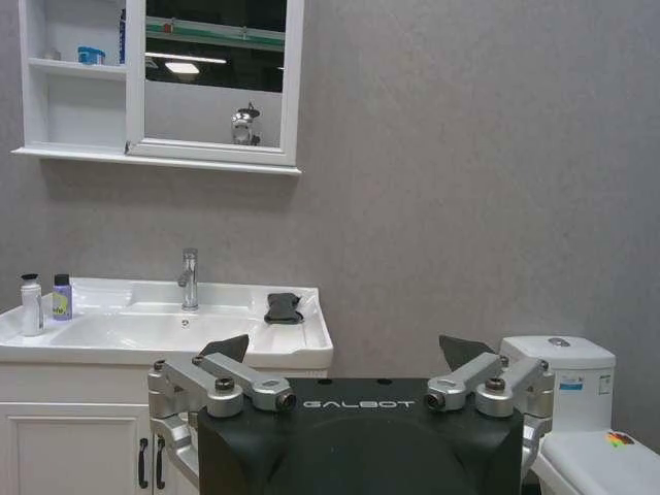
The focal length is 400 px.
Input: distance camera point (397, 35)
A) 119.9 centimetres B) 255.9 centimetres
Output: A
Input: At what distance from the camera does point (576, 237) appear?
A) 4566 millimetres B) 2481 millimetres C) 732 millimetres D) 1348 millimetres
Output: D
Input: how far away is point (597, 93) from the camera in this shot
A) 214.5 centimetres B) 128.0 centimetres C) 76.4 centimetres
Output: B
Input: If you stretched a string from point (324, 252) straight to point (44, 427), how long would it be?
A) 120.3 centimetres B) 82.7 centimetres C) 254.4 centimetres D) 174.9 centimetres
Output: B
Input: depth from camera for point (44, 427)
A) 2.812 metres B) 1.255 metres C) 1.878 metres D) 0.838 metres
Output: D
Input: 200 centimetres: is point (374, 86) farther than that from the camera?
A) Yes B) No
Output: B
